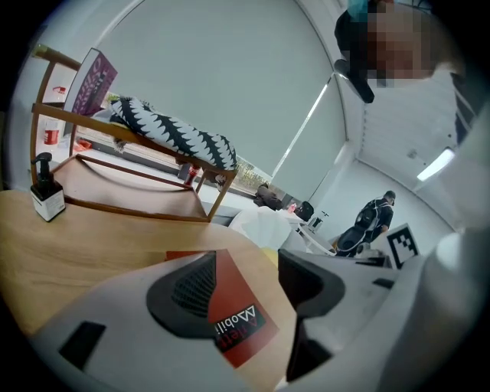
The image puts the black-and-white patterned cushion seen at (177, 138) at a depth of 20.9 cm.
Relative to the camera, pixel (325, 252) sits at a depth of 101.8 cm.
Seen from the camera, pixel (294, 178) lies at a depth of 158.8 cm.
